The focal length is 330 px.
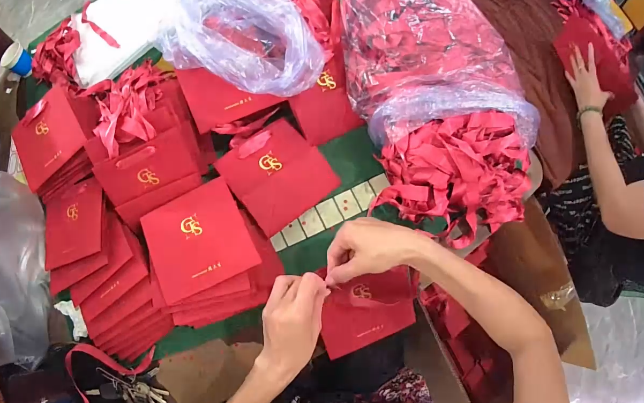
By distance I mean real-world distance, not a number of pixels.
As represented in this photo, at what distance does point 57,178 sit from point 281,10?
452 millimetres

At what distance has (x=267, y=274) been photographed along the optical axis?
0.447 m

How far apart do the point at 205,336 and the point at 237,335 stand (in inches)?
1.93

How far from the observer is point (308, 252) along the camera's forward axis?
49.4cm

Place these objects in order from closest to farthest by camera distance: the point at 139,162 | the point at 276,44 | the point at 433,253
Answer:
the point at 433,253 < the point at 139,162 < the point at 276,44

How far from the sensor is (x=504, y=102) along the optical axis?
41.8 cm

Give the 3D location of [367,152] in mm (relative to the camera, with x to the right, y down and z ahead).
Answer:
(73, -76, 515)

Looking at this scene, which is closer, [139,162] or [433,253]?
[433,253]

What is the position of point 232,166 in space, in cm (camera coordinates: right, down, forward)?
(-13.1, -5.2, 47.4)

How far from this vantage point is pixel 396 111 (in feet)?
1.425

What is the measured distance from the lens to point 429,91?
42.9 cm

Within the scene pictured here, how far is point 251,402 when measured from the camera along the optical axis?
33.2 centimetres

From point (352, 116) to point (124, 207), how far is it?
0.385 meters

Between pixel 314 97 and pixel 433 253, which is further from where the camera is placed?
pixel 314 97

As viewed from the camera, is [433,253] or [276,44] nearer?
[433,253]

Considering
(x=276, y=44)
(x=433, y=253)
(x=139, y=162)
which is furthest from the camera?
(x=276, y=44)

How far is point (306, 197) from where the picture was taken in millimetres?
497

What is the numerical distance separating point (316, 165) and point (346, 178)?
0.051 metres

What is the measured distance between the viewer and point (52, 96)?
0.397 meters

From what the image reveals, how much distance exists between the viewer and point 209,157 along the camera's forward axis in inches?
20.02

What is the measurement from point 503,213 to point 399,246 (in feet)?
0.861

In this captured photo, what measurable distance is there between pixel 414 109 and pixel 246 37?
0.266 m

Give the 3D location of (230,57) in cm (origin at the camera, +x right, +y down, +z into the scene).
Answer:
(-11.9, -20.1, 41.5)
